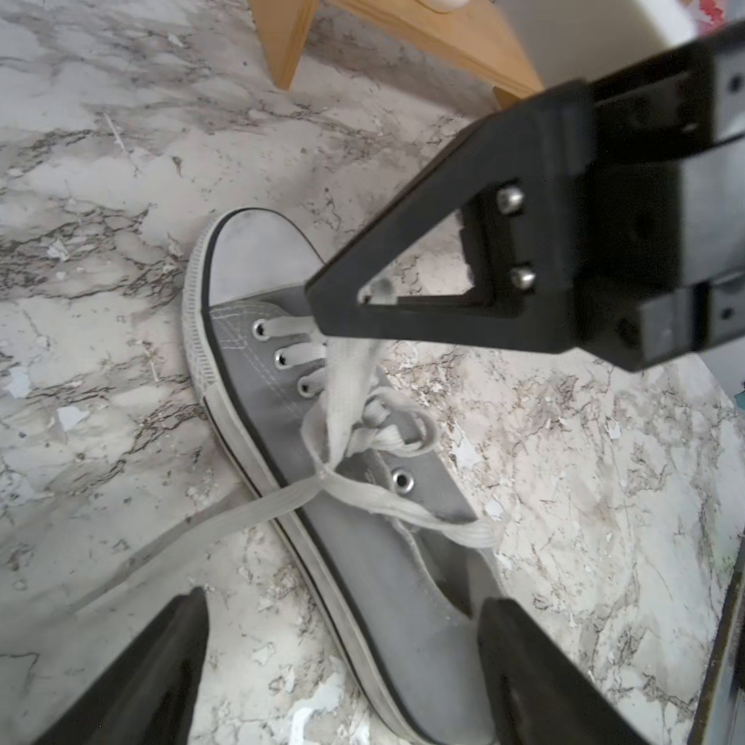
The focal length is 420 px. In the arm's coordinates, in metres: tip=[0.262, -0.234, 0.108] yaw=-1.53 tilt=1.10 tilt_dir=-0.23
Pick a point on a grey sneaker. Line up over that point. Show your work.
Grey sneaker: at (361, 535)
Where the gripper would land: (228, 634)
Gap right in the image ≈ 0.043 m
Gap up in the image ≈ 0.034 m
Image right, in the arm's axes = (cos(yaw), sin(yaw)) = (cos(-1.53), sin(-1.53)) = (0.041, -0.999)
Image up, in the arm's axes = (-sin(yaw), cos(yaw)) = (0.999, 0.041)
Move = gap right × image right + gap up × image up = 0.043 × (0.041, -0.999) + 0.034 × (0.999, 0.041) = (0.036, -0.042) m
Target = tip + move = (0.262, -0.234) + (0.036, -0.042) = (0.298, -0.276) m
Length of the move = √(0.036² + (-0.042)²) = 0.055 m
Lined up before the move (within 0.02 m)? 0.055 ≥ 0.02, so no
